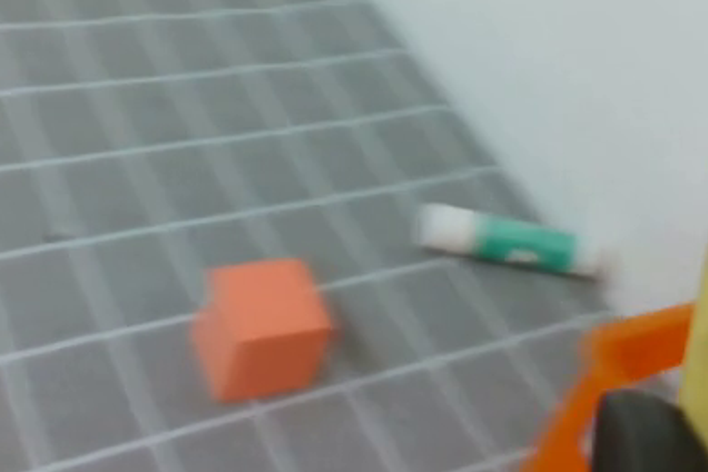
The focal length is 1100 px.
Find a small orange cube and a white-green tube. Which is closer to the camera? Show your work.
Small orange cube: at (264, 329), depth ~ 39.6 cm
White-green tube: at (449, 229), depth ~ 50.5 cm
Depths: 39.6 < 50.5
Closer: small orange cube
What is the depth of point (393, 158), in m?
0.55
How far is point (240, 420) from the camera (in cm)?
41.1
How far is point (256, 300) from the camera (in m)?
0.41
